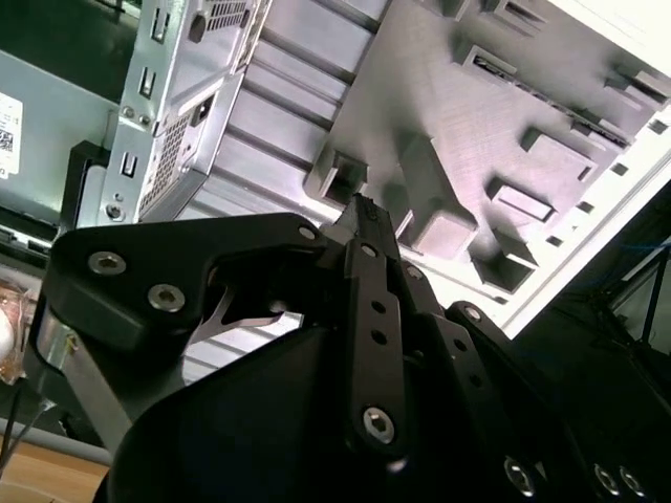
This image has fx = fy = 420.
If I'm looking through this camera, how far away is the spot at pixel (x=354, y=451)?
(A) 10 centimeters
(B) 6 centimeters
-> (B) 6 centimeters
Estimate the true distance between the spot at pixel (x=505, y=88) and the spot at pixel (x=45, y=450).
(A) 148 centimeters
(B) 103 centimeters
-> (B) 103 centimeters
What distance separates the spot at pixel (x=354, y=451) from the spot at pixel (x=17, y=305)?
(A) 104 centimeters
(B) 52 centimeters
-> (B) 52 centimeters
